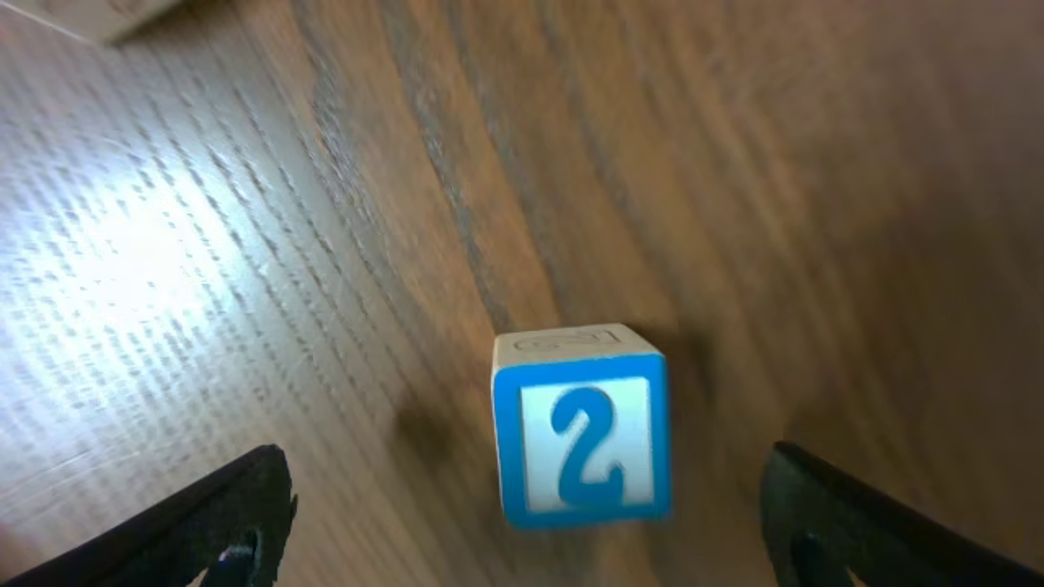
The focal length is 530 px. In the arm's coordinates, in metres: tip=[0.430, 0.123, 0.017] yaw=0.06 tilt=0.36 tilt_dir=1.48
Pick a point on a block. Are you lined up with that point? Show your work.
Block: at (578, 375)
Where the gripper would land: (515, 485)
Error right in the image ≈ 0.009 m
Error up in the image ≈ 0.020 m
Image right, in the arm's axes = (cos(yaw), sin(yaw)) = (cos(0.06), sin(0.06)) = (0.998, 0.060)
Image up, in the arm's axes = (-sin(yaw), cos(yaw)) = (-0.060, 0.998)
Move = error right · image right + error up · image up = 0.009 · (0.998, 0.060) + 0.020 · (-0.060, 0.998) = (0.008, 0.021) m
Goal = tip + move = (0.430, 0.123) + (0.008, 0.021) = (0.438, 0.144) m
Distance to move = √(0.008² + 0.021²) = 0.022 m
Lined up (within 0.02 m)? 0.022 ≥ 0.02, so no
